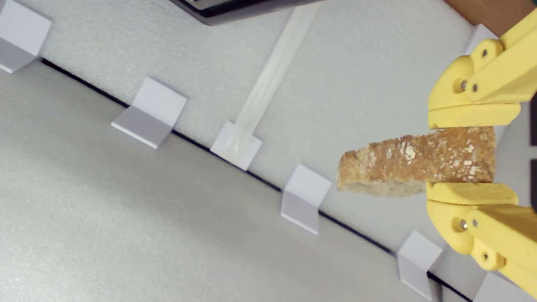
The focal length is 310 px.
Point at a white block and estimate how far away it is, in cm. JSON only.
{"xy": [146, 121], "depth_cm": 49.6}
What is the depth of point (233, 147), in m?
0.539
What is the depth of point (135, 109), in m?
0.500
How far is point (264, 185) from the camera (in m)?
0.560
